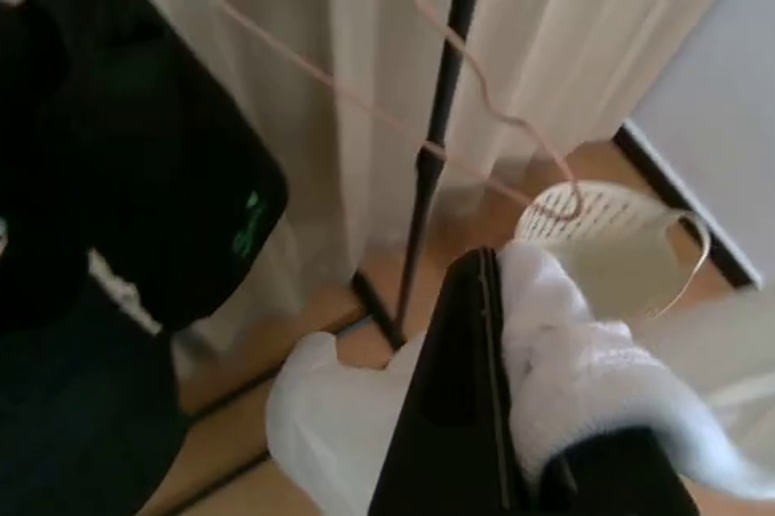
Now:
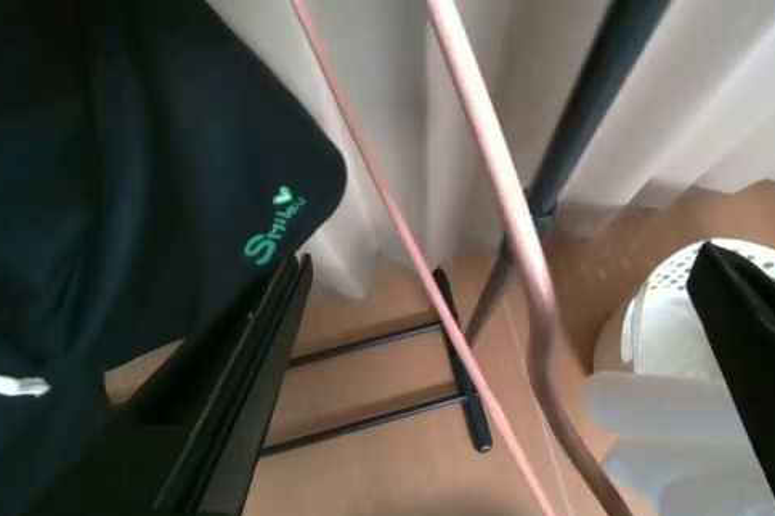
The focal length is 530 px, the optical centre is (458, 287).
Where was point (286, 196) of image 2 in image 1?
[255, 198]
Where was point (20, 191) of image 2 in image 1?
[146, 192]
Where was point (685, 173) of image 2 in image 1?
[524, 149]
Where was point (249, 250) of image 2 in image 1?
[236, 248]
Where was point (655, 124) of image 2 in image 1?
[490, 110]
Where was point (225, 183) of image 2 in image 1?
[221, 193]
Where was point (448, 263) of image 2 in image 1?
[366, 263]
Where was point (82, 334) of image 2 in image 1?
[164, 302]
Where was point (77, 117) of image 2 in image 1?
[171, 143]
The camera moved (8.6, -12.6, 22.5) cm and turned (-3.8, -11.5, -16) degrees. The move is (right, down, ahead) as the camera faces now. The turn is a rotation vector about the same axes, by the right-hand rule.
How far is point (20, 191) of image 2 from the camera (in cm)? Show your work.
In image 1: (146, 192)
Lens distortion: small
Corrected for the turn = (146, 192) rotated by (3.8, 11.5, 16) degrees = (309, 102)
Disparity in x = 309 − 20 = 289 px
Pixels from centre = 309 − 458 = -149 px
Depth = (focal length × move right − pixels from centre × move ahead) ÷ disparity = (530 × 8.6 − (-149) × 22.5) ÷ 289 = (4558 − (-3352.5)) ÷ 289 = 7910.5 ÷ 289 = 27.4 cm
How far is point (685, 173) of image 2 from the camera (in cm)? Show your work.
In image 1: (524, 149)
Lens distortion: small
Corrected for the turn = (524, 149) rotated by (3.8, 11.5, 16) degrees = (682, 143)
Disparity in y = 143 − 173 = -30 px
Pixels from centre = 143 − 287 = -144 px
Depth = (focal length × move down − pixels from centre × move ahead) ÷ disparity = (530 × (-12.6) − (-144) × 22.5) ÷ (-30) = (-6678 − (-3240)) ÷ (-30) = -3438 ÷ (-30) = 114.6 cm
